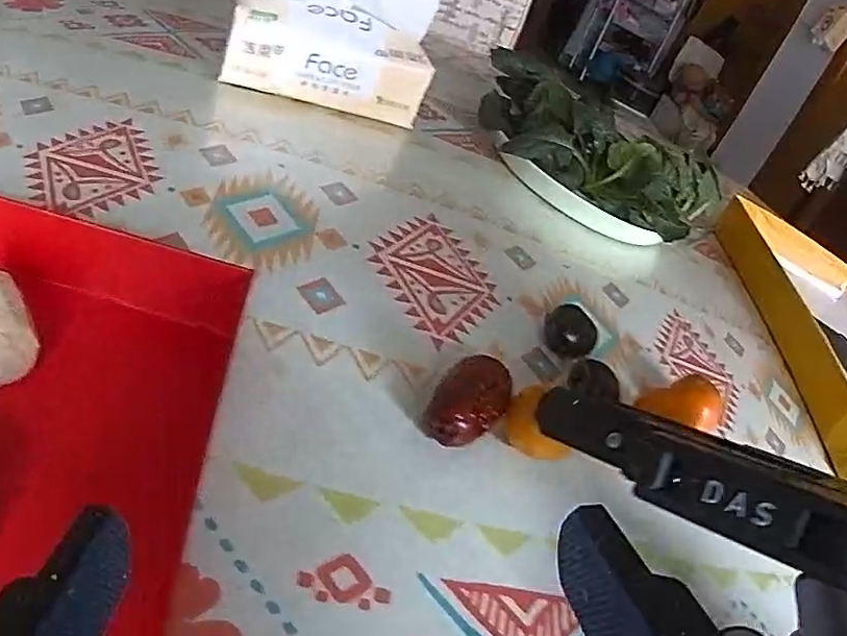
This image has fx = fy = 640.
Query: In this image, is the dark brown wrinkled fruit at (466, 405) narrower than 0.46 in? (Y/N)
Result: N
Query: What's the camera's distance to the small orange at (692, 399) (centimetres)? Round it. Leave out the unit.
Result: 29
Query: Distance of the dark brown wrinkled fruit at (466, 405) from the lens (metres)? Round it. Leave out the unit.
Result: 0.24
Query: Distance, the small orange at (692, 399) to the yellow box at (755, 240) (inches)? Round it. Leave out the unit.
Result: 11
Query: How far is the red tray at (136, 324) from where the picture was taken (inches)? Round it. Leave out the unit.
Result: 9
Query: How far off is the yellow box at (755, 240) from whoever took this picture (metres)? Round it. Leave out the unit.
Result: 0.47
